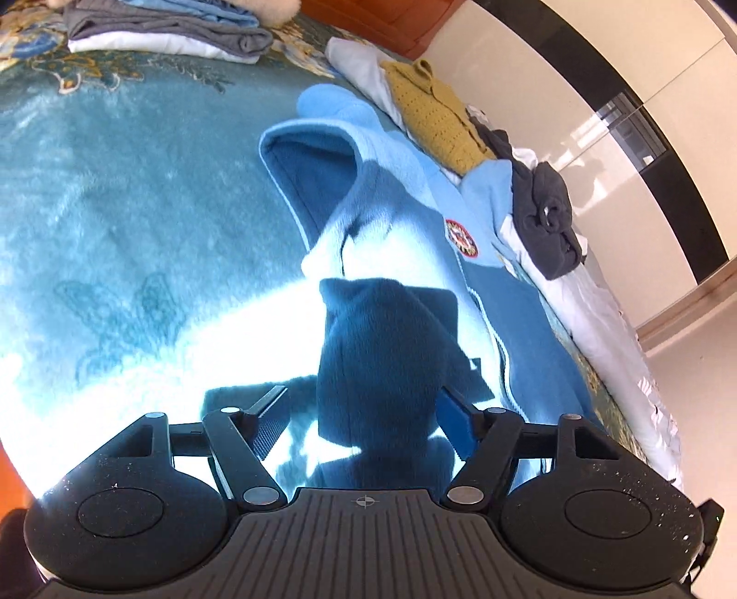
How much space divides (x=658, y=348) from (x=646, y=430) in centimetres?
306.0

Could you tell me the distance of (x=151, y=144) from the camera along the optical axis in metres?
0.185

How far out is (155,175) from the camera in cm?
17.7

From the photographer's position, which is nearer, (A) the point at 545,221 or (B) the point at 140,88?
(B) the point at 140,88

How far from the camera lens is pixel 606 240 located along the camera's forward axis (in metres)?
1.533

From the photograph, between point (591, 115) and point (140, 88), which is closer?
point (140, 88)

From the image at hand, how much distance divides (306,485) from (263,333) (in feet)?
0.267

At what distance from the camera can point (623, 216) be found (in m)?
1.421

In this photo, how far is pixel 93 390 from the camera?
0.108 m

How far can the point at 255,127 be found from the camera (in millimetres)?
276

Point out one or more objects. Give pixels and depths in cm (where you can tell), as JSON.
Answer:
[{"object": "dark garment", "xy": [547, 221], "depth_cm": 52.2}, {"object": "blue fleece hooded jacket", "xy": [414, 257]}, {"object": "yellow knit", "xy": [438, 115], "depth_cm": 50.0}, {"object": "round chest badge", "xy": [462, 237], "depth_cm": 39.2}, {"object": "teal floral blanket", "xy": [115, 207], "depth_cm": 14.9}]

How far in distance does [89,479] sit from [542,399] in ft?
1.132

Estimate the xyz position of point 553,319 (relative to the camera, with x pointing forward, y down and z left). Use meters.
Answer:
(0.533, 0.006, -0.326)

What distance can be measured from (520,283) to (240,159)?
1.195 ft

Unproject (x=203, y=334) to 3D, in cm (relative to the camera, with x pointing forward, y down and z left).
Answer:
(15.5, 0.9, 7.8)

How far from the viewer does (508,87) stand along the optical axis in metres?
1.430

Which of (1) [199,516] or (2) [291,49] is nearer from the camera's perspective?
(1) [199,516]

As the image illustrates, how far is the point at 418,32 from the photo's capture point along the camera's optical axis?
45.39 inches
